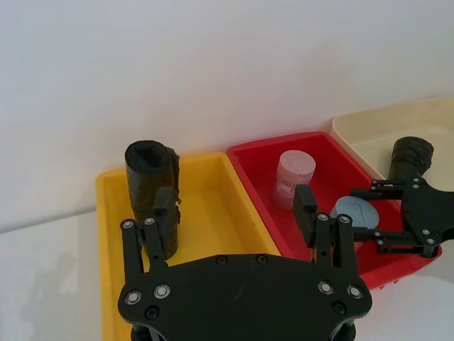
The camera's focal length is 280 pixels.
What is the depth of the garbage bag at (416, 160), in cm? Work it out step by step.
Real span ≈ 6.8 cm
Opposite edges: (392, 157), (430, 163)
Span in pixels = √((430 - 392)² + (163 - 157)²) = 38 px
Distance = focal length · real span / span in pixels = 280 · 6.8 / 38 = 50.1 cm
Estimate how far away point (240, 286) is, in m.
0.109
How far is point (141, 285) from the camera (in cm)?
11.3
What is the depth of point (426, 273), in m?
0.393
